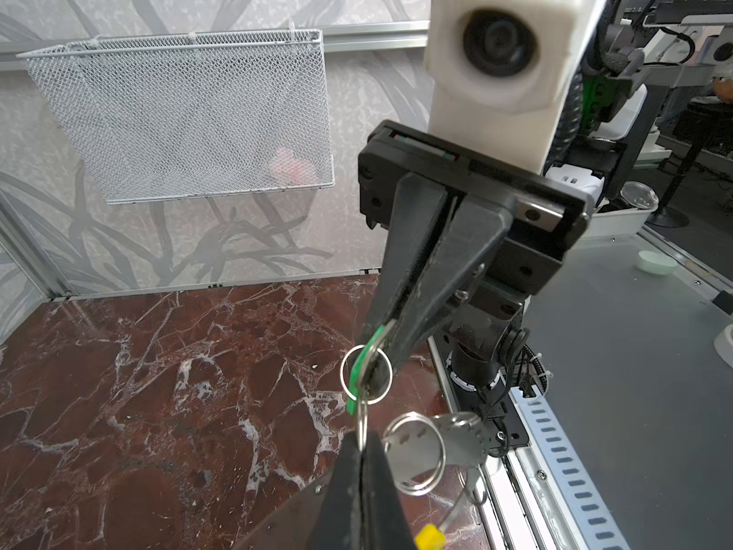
What's the distance from my viewpoint to the spot at pixel (626, 377)? Reply in plain English. It's 43.8 cm away.
Checking: how far is the spot at pixel (135, 410) from the spot at pixel (2, 126)? Reply in plain English. That's roughly 47.4 cm.
I'm checking: the spot at pixel (144, 66) further than 20 cm from the camera? (Y/N) Y
In this picture, how far from the camera is the spot at pixel (420, 138)? Reply in plain English. 14.3 cm from the camera.
Need the closer of the spot at pixel (380, 385) and the spot at pixel (640, 433) to the camera. Reply in plain English. The closer one is the spot at pixel (380, 385).
From the camera's point of view, is the spot at pixel (135, 410) more than 86 cm away? (Y/N) N
How far back from the lens is the spot at pixel (2, 126)? Reply in plain English. It's 48.0 cm away.
If I drew a straight line from the spot at pixel (380, 385) to the spot at pixel (626, 377), how long would it be? Reply in plain English. Just about 49.7 cm.
